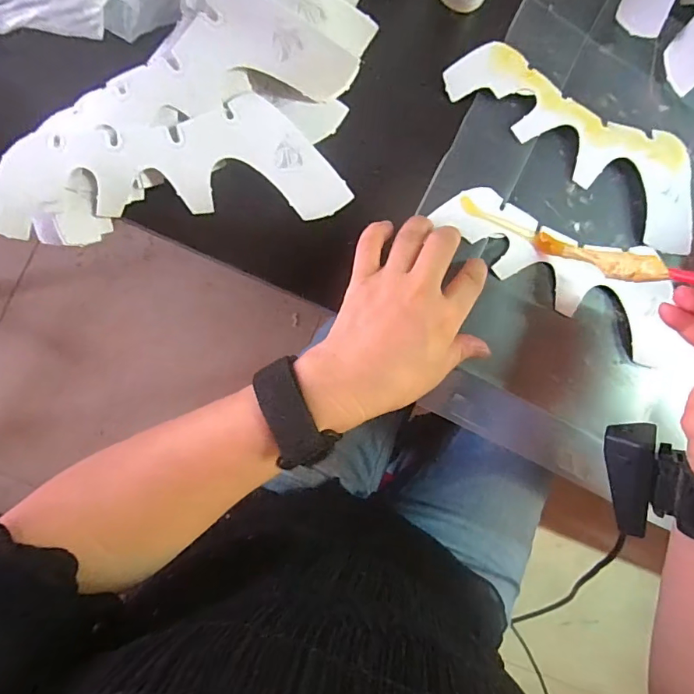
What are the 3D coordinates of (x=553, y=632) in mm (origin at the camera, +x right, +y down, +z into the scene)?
(568, 785, 1161)

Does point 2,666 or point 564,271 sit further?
point 564,271

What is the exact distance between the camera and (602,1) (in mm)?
351

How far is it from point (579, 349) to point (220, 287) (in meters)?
0.823

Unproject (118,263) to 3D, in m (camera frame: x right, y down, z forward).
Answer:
(-0.491, -0.175, 1.053)

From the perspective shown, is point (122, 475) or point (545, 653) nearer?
point (122, 475)

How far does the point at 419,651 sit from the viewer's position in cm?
19.7

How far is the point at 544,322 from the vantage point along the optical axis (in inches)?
13.18

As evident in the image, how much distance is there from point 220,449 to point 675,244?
356mm

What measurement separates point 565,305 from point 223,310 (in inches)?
31.45

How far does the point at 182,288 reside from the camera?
1.029 m

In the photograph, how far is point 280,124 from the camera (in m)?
0.313

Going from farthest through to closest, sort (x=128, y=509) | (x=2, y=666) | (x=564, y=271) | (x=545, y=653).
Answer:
1. (x=545, y=653)
2. (x=564, y=271)
3. (x=128, y=509)
4. (x=2, y=666)

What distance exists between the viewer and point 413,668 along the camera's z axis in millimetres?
185

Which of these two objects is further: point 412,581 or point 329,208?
point 329,208

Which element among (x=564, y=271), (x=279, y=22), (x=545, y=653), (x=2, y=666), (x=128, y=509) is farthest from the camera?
(x=545, y=653)

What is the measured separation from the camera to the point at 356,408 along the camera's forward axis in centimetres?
25.1

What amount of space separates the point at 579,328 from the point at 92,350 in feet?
3.146

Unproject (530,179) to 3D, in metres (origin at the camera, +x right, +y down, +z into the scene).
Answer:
(0.138, -0.124, 0.344)

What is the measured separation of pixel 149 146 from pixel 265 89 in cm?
8.9

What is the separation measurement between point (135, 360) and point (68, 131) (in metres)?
0.755

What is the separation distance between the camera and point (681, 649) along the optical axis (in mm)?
237

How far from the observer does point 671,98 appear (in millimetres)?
357
